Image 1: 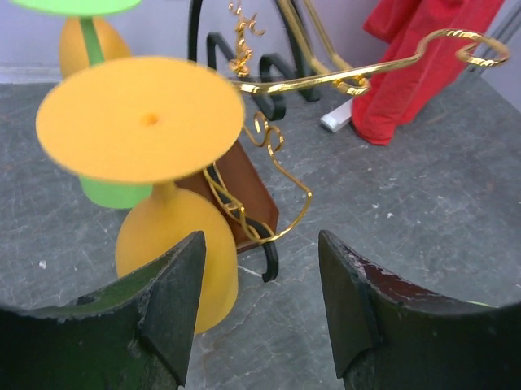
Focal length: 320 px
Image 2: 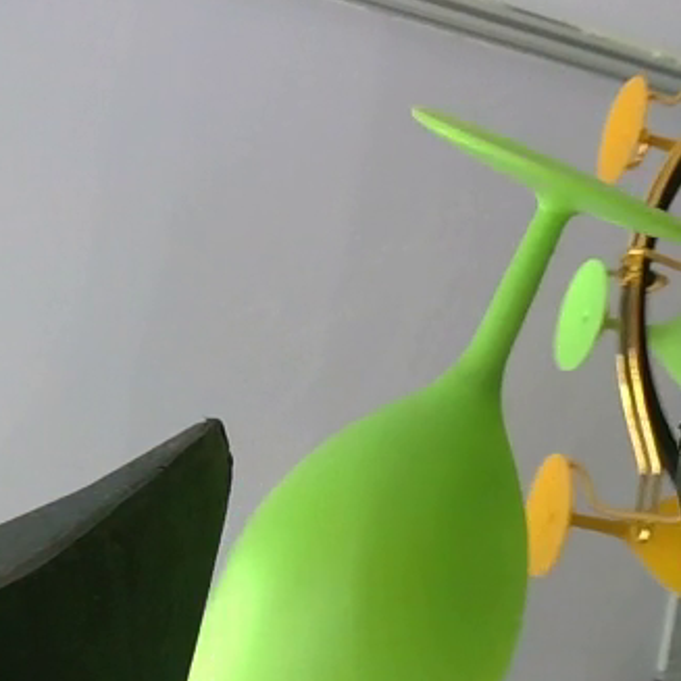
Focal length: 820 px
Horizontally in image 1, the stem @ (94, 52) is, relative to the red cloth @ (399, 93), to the left.
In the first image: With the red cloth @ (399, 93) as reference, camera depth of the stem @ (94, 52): closer.
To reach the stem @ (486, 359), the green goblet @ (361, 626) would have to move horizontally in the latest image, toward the right.
